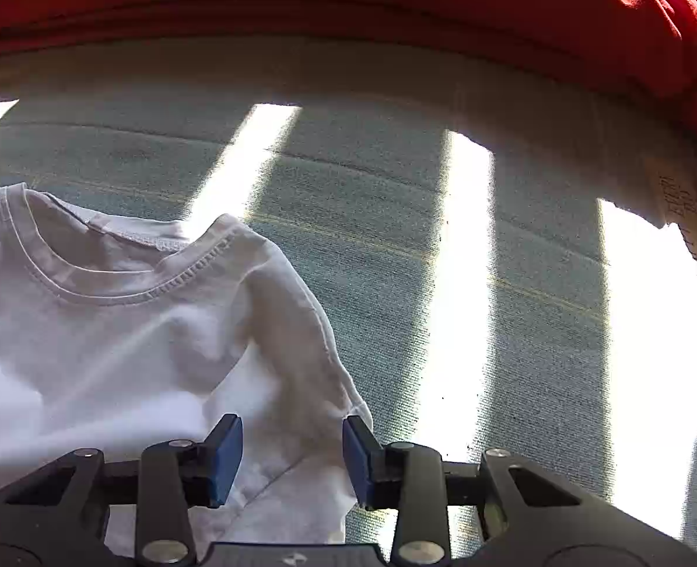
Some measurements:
| closer one (the surface at x=358, y=199, the surface at x=191, y=3) | the surface at x=358, y=199 |
| the surface at x=608, y=475 depth (from camera) | 0.21 metres |
| camera depth of the surface at x=566, y=7 | 0.32 metres |
| Distance (the surface at x=358, y=199, the surface at x=191, y=3) | 0.31 metres |
| front-most of the surface at x=526, y=369, the surface at x=267, y=10 | the surface at x=526, y=369 |
